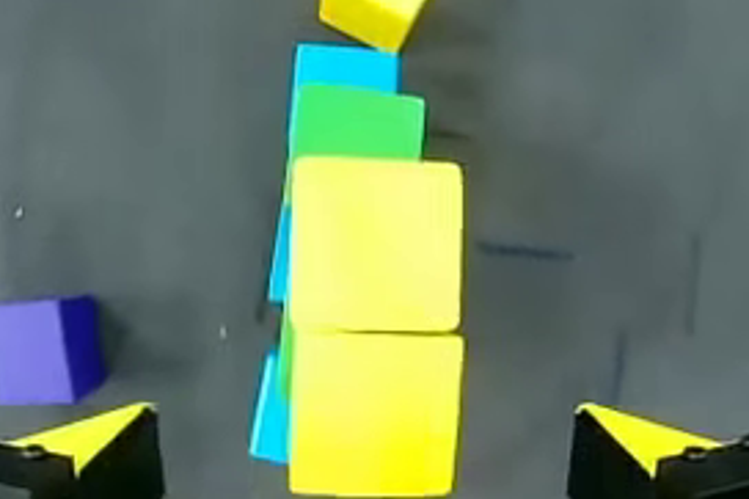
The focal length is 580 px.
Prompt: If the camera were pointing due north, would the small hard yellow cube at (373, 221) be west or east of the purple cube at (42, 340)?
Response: east

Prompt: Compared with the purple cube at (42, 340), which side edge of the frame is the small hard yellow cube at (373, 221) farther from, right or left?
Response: left

